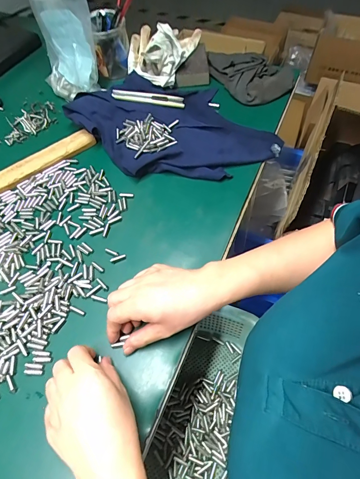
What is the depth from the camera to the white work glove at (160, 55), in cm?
59.0
